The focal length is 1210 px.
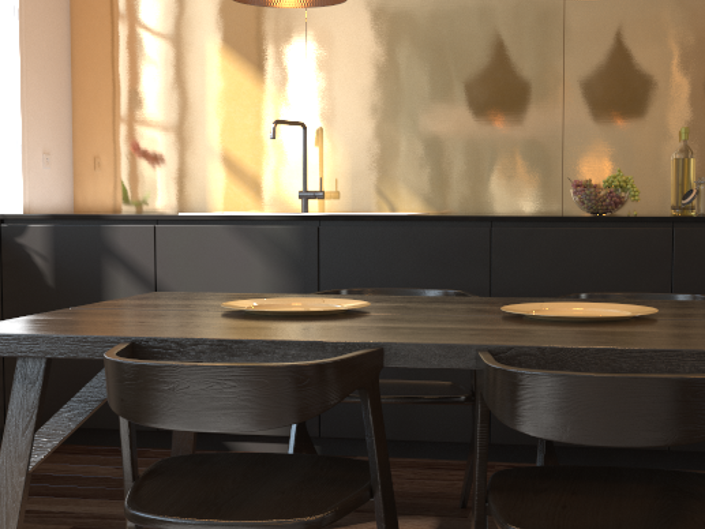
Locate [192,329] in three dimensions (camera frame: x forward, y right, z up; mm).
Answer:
(2479, -325, -133)

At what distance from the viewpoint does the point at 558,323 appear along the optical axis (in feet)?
8.41

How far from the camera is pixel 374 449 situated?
7.29ft

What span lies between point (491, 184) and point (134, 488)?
293cm

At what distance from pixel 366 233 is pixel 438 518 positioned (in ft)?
3.92

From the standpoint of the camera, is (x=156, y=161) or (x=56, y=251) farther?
(x=156, y=161)

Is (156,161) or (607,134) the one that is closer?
(607,134)

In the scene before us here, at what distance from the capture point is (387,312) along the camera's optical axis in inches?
111

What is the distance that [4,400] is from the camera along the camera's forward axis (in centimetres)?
472

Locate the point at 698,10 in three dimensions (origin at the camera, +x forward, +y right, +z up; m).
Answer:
(4.72, 1.37, 1.00)

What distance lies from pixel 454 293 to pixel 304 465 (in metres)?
1.32

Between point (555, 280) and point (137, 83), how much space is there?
6.97ft

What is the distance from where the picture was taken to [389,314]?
280cm

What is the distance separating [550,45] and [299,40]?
1049 millimetres

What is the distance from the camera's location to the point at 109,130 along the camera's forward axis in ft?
17.4

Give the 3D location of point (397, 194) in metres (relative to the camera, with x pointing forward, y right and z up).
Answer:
(5.03, 0.19, 0.29)

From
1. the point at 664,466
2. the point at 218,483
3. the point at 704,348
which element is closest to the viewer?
the point at 704,348

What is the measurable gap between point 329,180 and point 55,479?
1718mm

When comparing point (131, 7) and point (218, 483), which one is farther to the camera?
point (131, 7)

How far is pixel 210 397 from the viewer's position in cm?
202

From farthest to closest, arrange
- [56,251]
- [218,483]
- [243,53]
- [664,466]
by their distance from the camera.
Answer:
1. [243,53]
2. [56,251]
3. [664,466]
4. [218,483]

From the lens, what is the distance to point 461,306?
3.00 metres

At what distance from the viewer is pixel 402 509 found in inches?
144
